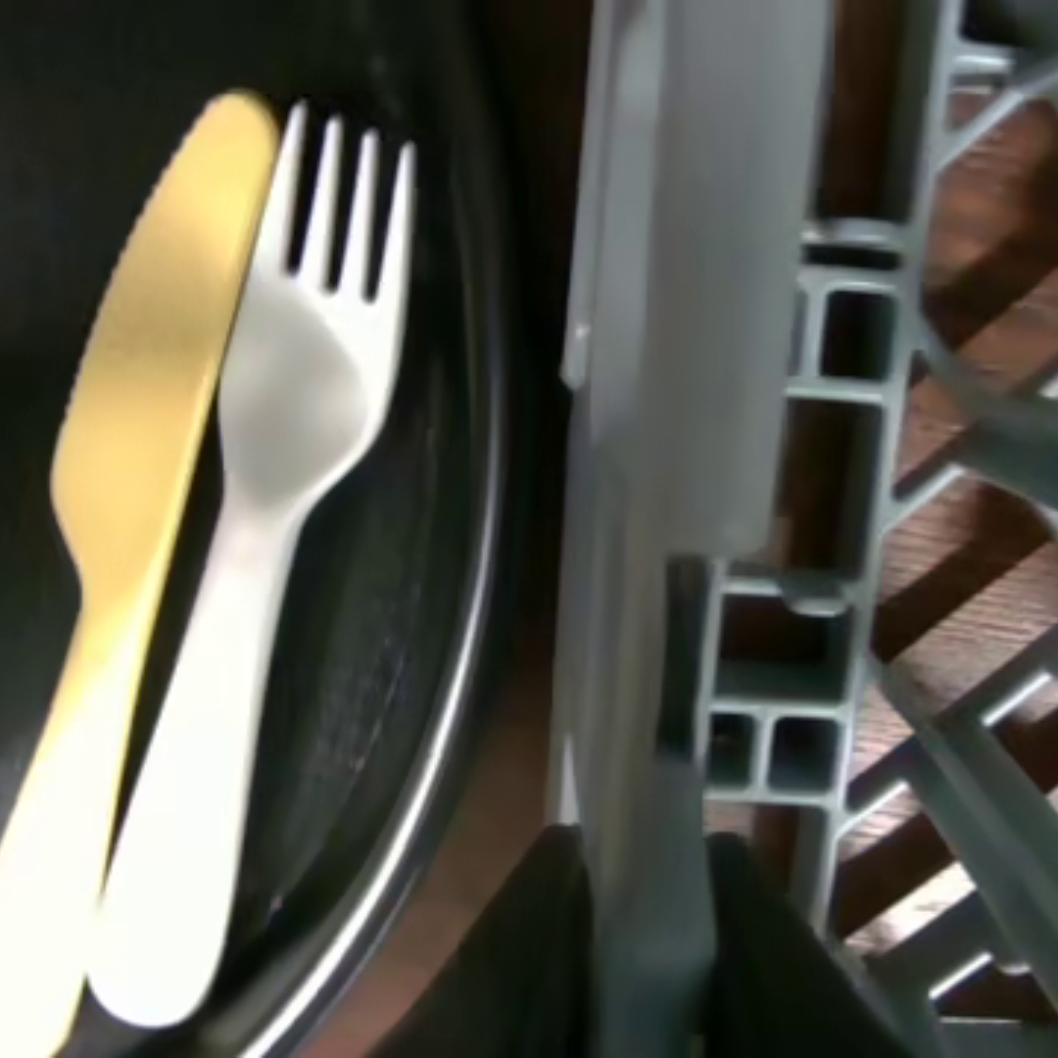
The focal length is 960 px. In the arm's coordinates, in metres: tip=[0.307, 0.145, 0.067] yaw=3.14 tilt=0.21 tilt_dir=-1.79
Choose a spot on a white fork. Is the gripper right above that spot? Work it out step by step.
White fork: pixel (310, 368)
Spot straight below the gripper: (621, 641)
Error right in the image ≈ -0.049 m
Error up in the image ≈ 0.046 m
Image right, in the arm's axes = (cos(yaw), sin(yaw)) = (cos(3.14), sin(3.14)) = (-1.000, 0.002)
Image up, in the arm's axes = (-sin(yaw), cos(yaw)) = (-0.002, -1.000)
Move = error right · image right + error up · image up = -0.049 · (-1.000, 0.002) + 0.046 · (-0.002, -1.000) = (0.049, -0.046) m
Goal = tip + move = (0.307, 0.145) + (0.049, -0.046) = (0.356, 0.099) m
Length of the move = √(0.049² + (-0.046)²) = 0.067 m
Lined up (within 0.02 m)? 0.067 ≥ 0.02, so no
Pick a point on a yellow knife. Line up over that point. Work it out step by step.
Yellow knife: pixel (166, 312)
Spot straight below the gripper: (621, 641)
Error right in the image ≈ -0.071 m
Error up in the image ≈ 0.055 m
Image right, in the arm's axes = (cos(yaw), sin(yaw)) = (cos(3.14), sin(3.14)) = (-1.000, 0.002)
Image up, in the arm's axes = (-sin(yaw), cos(yaw)) = (-0.002, -1.000)
Move = error right · image right + error up · image up = -0.071 · (-1.000, 0.002) + 0.055 · (-0.002, -1.000) = (0.071, -0.055) m
Goal = tip + move = (0.307, 0.145) + (0.071, -0.055) = (0.378, 0.090) m
Length of the move = √(0.071² + (-0.055)²) = 0.090 m
Lined up to begin with (within 0.02 m)? 0.090 ≥ 0.02, so no
